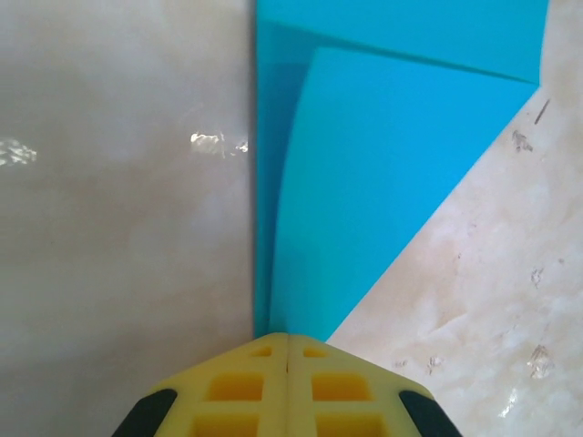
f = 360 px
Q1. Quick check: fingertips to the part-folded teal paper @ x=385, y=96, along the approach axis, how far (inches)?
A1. 1.4 in.

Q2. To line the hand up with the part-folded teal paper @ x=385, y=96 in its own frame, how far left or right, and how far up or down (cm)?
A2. 2.7 cm to the right, then 6.0 cm up.

